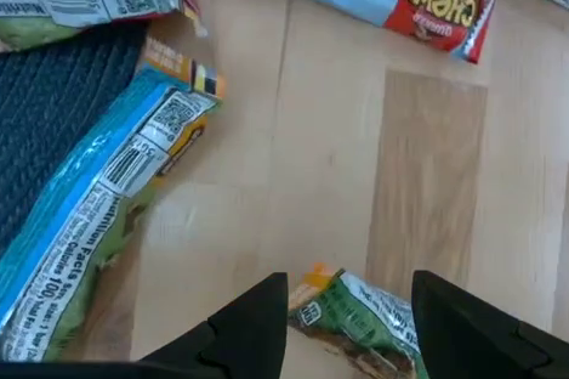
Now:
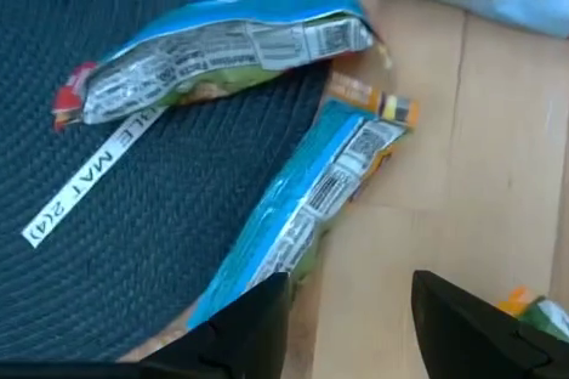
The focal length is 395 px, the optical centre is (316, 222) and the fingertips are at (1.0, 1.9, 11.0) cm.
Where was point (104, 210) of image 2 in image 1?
out of view
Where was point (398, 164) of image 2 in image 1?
[217, 139]
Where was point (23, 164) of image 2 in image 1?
out of view
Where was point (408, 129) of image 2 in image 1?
[218, 102]
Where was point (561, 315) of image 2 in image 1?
[359, 286]
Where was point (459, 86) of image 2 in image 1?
[282, 65]
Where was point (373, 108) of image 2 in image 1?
[185, 78]
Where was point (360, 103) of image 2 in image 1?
[173, 72]
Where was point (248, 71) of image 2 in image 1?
[37, 24]
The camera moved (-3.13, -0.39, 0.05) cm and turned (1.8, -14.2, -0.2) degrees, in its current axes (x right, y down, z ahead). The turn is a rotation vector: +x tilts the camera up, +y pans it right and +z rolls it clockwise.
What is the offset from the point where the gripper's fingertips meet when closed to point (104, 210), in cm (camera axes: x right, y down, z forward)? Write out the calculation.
Same point in image 1: out of view, so can't triangulate
Estimated depth ~ 16.6 cm
Right of the camera = (x - centre x) * depth / focal length = (104 - 316) * 16.6 / 395 = -8.9 cm
Down from the camera = (y - centre y) * depth / focal length = (210 - 222) * 16.6 / 395 = -0.5 cm
Offset = (right, down, depth) - fingertips = (-8.9, -0.5, 16.6) - (1.0, 1.9, 11.0) = (-9.9, -2.4, 5.6) cm
Between the fingers? no
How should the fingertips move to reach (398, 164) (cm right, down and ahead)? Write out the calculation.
Same point in image 1: (217, 139)
Lens distortion: small
With the camera's turn undone = (217, 139) rotated by (-1.8, 14.2, 0.2) degrees = (317, 154)
Parallax in x = 317 - 398 = -81 px
Pixels from centre = 317 - 316 = 1 px
Depth = (focal length * move right - pixels from centre * move ahead) / parallax = (395 * (-3.13) - 1 * 0.05) / (-81) = (-1236.35 - 0.05) / (-81) = -1236.4 / (-81) = 15.3 cm
Right of the camera = (x - centre x) * depth / focal length = (398 - 316) * 15.3 / 395 = 3.2 cm
Down from the camera = (y - centre y) * depth / focal length = (164 - 222) * 15.3 / 395 = -2.2 cm
Offset = (right, down, depth) - fingertips = (3.2, -2.2, 15.3) - (1.0, 1.9, 11.0) = (2.2, -4.1, 4.3) cm
Between the fingers? no
